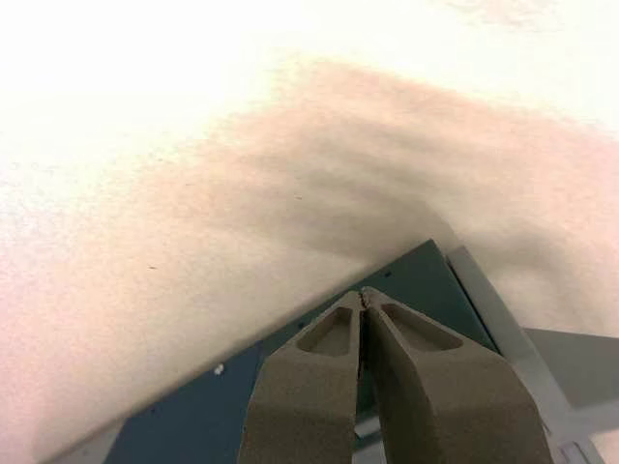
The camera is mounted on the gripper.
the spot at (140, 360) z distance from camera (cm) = 24
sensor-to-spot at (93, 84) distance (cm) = 18
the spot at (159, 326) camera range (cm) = 22
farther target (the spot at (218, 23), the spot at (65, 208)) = spot at (65, 208)
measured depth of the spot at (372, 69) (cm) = 17
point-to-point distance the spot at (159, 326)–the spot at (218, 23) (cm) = 15
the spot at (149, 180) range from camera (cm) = 19
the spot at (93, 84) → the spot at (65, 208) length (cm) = 6
